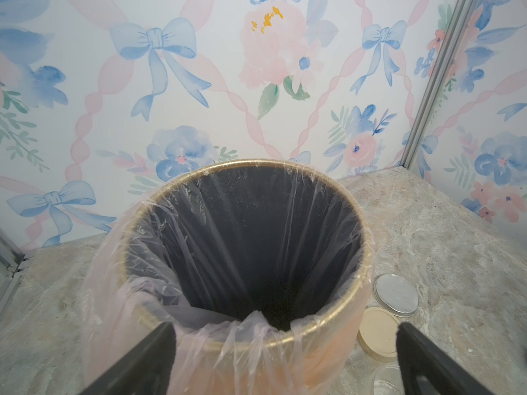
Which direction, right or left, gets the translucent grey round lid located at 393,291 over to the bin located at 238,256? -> left
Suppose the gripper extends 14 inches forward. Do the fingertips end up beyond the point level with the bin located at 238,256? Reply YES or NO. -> YES
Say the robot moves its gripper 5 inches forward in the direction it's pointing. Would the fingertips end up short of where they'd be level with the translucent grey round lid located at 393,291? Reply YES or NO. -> YES
